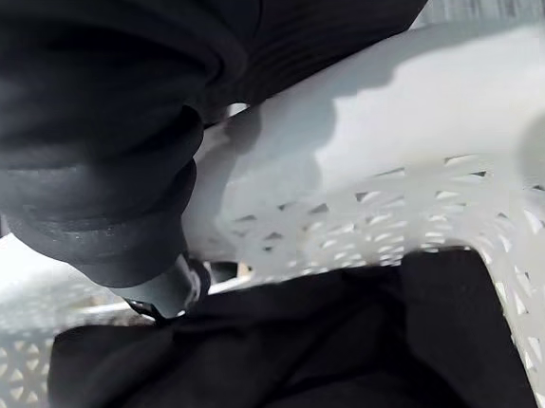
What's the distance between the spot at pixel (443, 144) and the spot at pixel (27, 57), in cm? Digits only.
7.1

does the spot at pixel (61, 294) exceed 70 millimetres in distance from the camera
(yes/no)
yes

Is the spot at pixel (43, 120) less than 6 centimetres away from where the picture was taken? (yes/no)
yes

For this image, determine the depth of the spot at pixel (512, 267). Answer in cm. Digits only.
11.2

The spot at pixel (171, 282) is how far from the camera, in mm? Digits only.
82

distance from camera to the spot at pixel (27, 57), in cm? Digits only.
3.1

